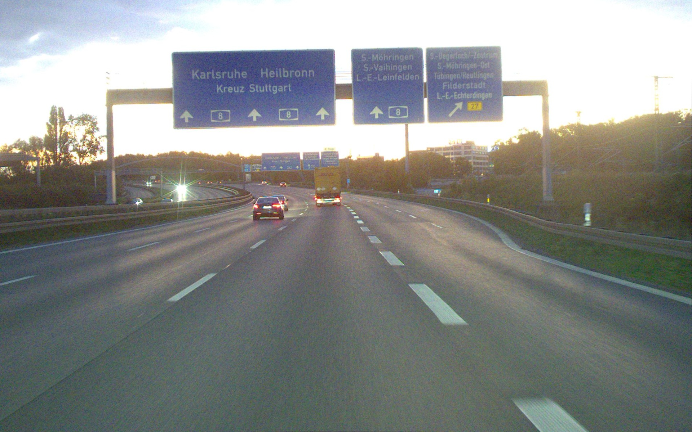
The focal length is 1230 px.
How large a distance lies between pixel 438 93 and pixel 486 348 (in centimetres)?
5669

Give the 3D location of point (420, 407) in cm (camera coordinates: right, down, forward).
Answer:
(57, 144, 911)

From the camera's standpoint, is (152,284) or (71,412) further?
(152,284)

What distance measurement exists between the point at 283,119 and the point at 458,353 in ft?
187

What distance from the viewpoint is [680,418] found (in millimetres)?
8713

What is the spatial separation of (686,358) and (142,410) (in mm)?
5534

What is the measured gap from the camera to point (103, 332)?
14.1 meters

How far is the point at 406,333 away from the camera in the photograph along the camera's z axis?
45.3 ft

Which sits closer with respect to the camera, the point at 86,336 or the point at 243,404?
the point at 243,404

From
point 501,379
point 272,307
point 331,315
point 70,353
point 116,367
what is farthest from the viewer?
point 272,307

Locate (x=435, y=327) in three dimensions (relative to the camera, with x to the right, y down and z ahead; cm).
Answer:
(109, 136, 1458)

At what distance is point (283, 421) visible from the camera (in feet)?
27.9

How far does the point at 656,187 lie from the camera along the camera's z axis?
64.2 meters

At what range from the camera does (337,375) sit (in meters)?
10.7

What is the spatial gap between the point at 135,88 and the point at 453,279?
4873cm

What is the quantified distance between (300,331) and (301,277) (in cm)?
945

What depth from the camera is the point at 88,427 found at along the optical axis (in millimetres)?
8273

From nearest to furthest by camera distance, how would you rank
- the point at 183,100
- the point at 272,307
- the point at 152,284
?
the point at 272,307 → the point at 152,284 → the point at 183,100

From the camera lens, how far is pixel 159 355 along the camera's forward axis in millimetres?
12071

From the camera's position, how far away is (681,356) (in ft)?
39.0

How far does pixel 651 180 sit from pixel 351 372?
59411 mm

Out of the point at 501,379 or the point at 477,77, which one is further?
the point at 477,77

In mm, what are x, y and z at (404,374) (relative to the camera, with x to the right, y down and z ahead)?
(525, 1404, 10693)
